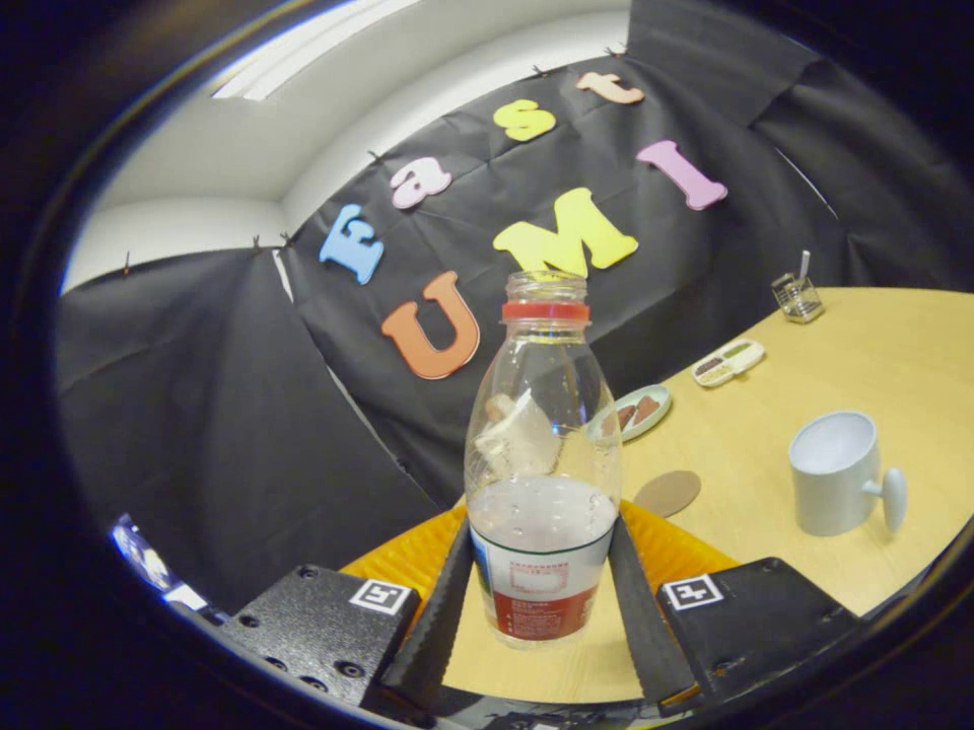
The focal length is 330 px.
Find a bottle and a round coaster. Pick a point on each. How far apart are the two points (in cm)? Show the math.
Bottle: pixel (543, 457), depth ≈ 9.8 cm
Round coaster: pixel (670, 493), depth ≈ 41.2 cm
Gap across the image ≈ 24.0 cm
Depth gap = 41.2 - 9.8 = 31.4 cm
Distance = √(gap across the image² + depth gap²) = √(24.0² + 31.4²) = 39.5 cm
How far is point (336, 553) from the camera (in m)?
0.721
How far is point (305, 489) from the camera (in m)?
0.766
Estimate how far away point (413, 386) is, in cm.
104.6
